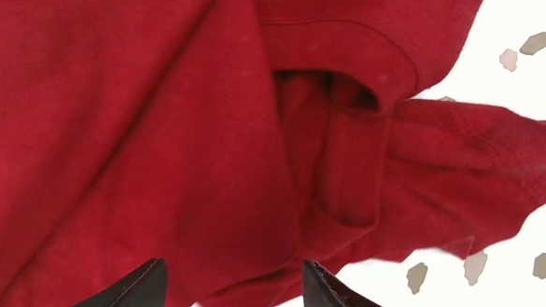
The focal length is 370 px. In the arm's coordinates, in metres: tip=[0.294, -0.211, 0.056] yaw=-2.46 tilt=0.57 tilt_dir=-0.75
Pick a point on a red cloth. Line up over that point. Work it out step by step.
Red cloth: pixel (128, 131)
Spot straight below the gripper: (237, 252)
Offset right in the image ≈ -0.047 m
Offset up in the image ≈ 0.053 m
Image right, in the arm's axes = (cos(yaw), sin(yaw)) = (cos(-2.46), sin(-2.46)) = (-0.777, -0.630)
Image up, in the arm's axes = (-sin(yaw), cos(yaw)) = (0.630, -0.777)
Move = offset right × image right + offset up × image up = -0.047 × (-0.777, -0.630) + 0.053 × (0.630, -0.777) = (0.070, -0.012) m
New position = tip + move = (0.294, -0.211) + (0.070, -0.012) = (0.364, -0.223) m
Length of the move = √(0.070² + (-0.012)²) = 0.071 m
Lined up already (within 0.02 m)? 0.071 ≥ 0.02, so no
